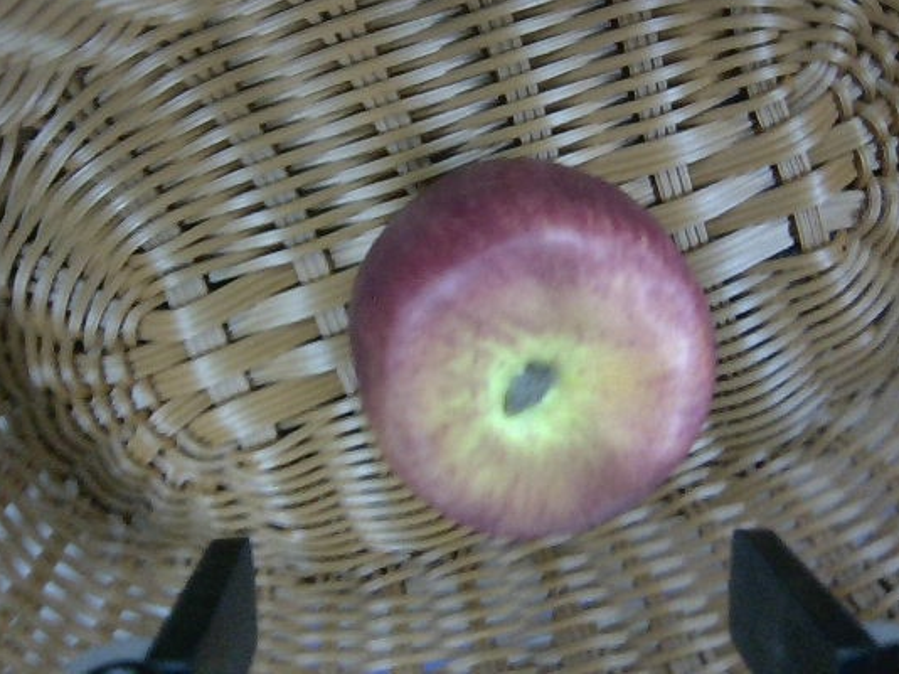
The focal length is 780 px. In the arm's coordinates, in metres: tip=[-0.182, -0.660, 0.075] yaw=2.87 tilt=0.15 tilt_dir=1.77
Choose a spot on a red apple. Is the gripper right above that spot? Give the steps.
Red apple: pixel (532, 329)
Going straight down, the gripper lands at: (455, 419)
Offset right in the picture: about 0.008 m
Offset up in the picture: about 0.051 m
Picture right, in the arm's axes = (cos(yaw), sin(yaw)) = (cos(2.87), sin(2.87)) = (-0.963, 0.268)
Picture up, in the arm's axes = (-sin(yaw), cos(yaw)) = (-0.268, -0.963)
Move = offset right * picture right + offset up * picture up = 0.008 * (-0.963, 0.268) + 0.051 * (-0.268, -0.963) = (-0.021, -0.047) m
Target = tip + move = (-0.182, -0.660) + (-0.021, -0.047) = (-0.203, -0.707) m
Length of the move = sqrt((-0.021)^2 + (-0.047)^2) = 0.051 m
Lined up (within 0.02 m)? 0.051 >= 0.02, so no
